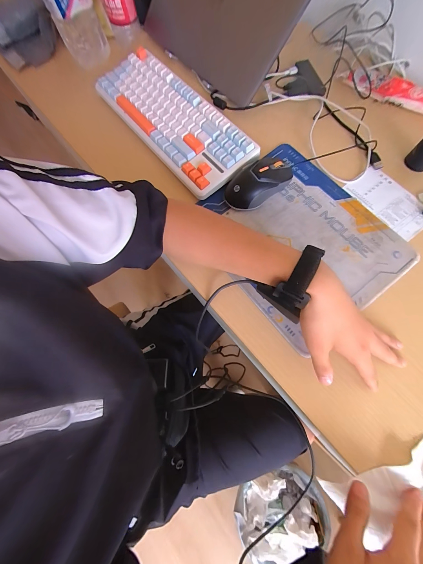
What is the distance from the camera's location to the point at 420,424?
27.7cm

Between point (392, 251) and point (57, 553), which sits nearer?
point (57, 553)

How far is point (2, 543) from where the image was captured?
14.3 centimetres

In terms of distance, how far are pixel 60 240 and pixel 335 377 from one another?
366 millimetres

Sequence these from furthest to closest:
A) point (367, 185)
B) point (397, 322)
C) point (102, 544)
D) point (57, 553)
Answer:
point (367, 185), point (397, 322), point (102, 544), point (57, 553)

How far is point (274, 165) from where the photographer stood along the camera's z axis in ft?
1.18

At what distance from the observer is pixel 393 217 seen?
0.36m

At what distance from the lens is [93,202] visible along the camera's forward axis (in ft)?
0.78

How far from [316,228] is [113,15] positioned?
671 millimetres

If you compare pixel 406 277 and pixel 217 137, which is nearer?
pixel 406 277

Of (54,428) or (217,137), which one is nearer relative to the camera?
(54,428)

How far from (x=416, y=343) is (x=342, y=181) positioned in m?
0.28

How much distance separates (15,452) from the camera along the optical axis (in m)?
0.16

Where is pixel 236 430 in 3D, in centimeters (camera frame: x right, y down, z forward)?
(4.9, 29.8, 45.1)

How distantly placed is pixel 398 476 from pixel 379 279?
23.9cm

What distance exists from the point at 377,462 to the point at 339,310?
20.3 centimetres

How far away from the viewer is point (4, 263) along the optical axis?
0.582 feet

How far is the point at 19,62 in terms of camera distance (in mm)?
528

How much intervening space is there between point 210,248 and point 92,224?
131mm

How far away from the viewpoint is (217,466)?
16.53 inches

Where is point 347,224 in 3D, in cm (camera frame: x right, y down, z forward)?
(21.7, -9.2, 35.9)

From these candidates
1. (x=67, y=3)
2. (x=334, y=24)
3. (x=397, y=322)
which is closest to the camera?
(x=397, y=322)

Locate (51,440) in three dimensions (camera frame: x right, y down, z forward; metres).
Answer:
(-0.131, 0.130, 0.184)
